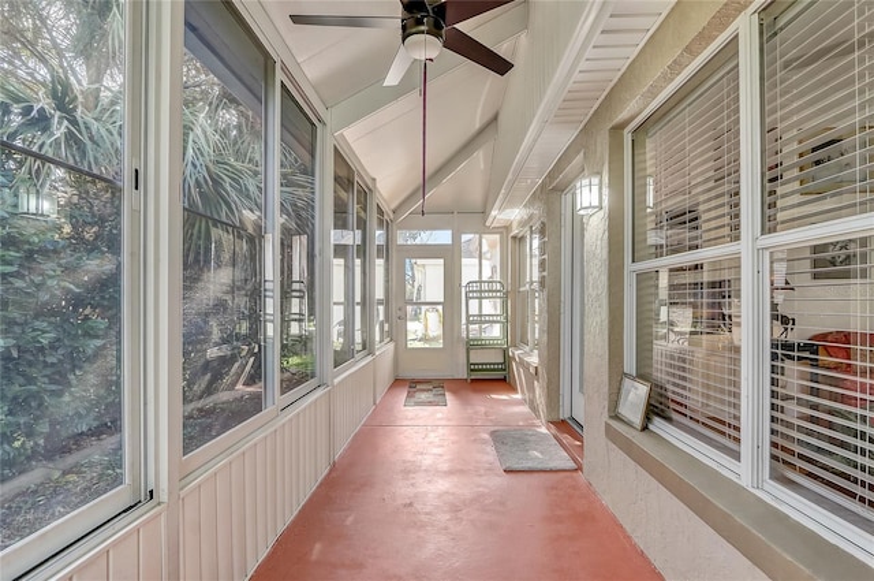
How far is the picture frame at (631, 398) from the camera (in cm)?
248.8
